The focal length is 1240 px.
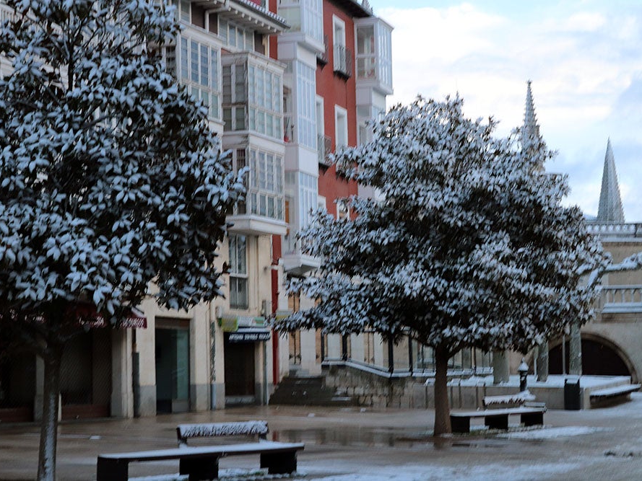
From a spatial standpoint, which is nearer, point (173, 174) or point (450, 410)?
point (173, 174)

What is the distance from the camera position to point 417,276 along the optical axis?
20177 mm

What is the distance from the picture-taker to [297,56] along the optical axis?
39.1 metres

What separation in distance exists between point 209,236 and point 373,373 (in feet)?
73.3

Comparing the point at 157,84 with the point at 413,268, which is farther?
the point at 413,268

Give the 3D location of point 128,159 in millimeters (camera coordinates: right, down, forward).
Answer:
(-2009, -843, 12869)

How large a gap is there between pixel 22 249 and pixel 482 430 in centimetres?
1271

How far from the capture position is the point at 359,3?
146 ft

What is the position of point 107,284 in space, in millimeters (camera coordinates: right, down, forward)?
(-2065, 427, 11970)

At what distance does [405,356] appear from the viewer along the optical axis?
4501 cm

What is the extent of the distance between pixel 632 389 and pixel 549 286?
54.1ft

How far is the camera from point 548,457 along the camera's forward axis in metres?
17.6

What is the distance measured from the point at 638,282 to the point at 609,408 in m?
26.4

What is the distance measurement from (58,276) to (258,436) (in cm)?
470

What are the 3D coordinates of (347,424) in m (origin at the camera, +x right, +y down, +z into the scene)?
(0.57, 3.92, 26.33)

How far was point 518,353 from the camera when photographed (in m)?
50.1

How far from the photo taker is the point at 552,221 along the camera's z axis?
20.8 meters

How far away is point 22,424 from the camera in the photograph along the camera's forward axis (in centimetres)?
2717

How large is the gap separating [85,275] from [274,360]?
26644mm

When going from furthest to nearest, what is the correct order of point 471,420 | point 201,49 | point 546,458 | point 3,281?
point 201,49, point 471,420, point 546,458, point 3,281

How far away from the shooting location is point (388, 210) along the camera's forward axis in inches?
836

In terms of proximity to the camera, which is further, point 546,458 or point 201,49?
point 201,49

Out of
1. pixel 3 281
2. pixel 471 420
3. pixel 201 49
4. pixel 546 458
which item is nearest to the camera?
pixel 3 281
